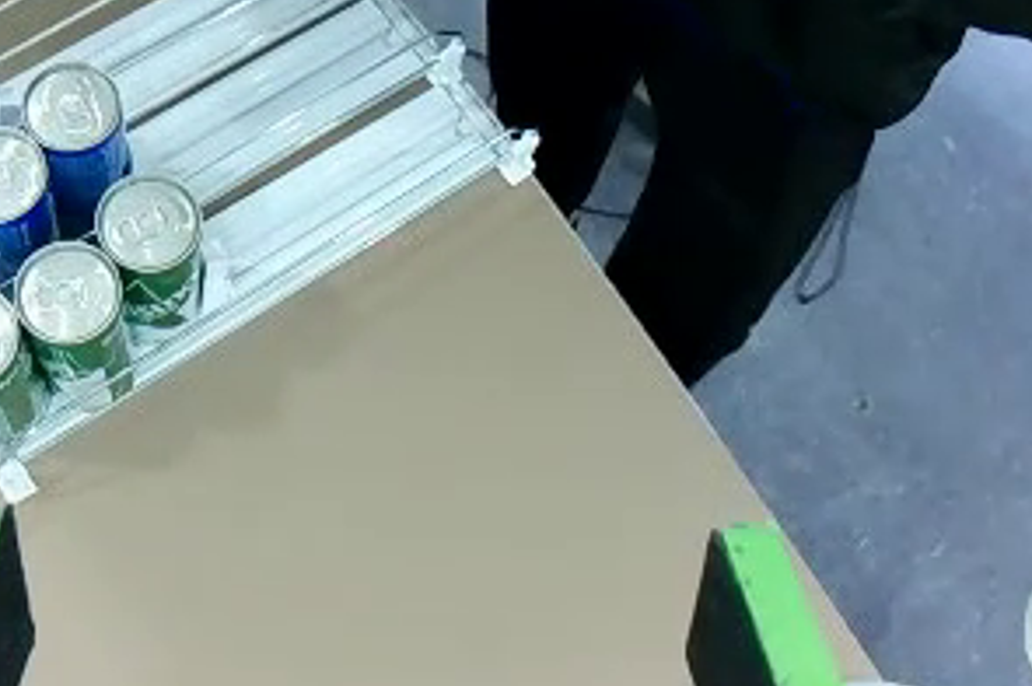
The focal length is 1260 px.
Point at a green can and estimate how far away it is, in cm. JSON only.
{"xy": [145, 225], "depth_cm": 60.5}
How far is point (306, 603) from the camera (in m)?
0.68
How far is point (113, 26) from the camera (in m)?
0.80
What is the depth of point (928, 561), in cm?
166.1
